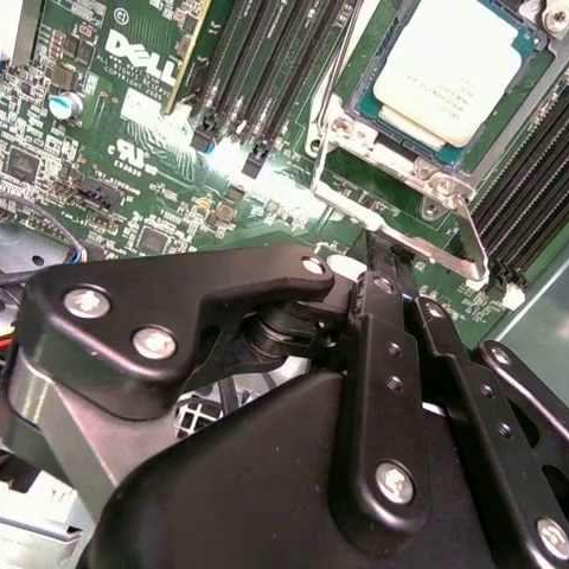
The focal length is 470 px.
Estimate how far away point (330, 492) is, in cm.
6.4
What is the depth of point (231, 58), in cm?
16.9
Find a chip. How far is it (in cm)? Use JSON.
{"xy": [21, 165], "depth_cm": 19.1}
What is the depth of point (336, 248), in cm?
21.3
